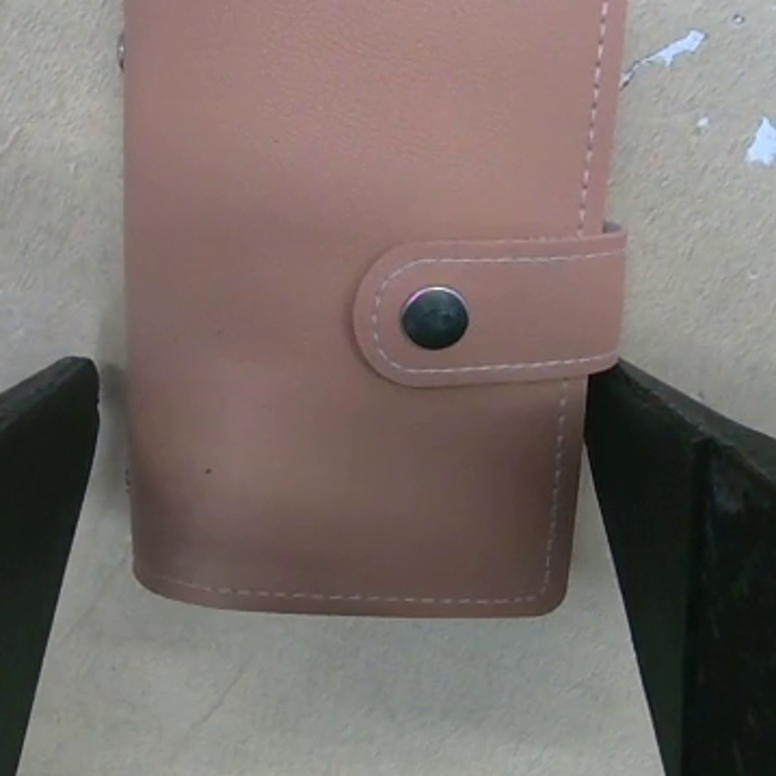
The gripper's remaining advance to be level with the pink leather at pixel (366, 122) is 0.01 m.
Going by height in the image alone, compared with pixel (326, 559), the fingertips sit higher.
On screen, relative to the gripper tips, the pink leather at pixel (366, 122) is higher.
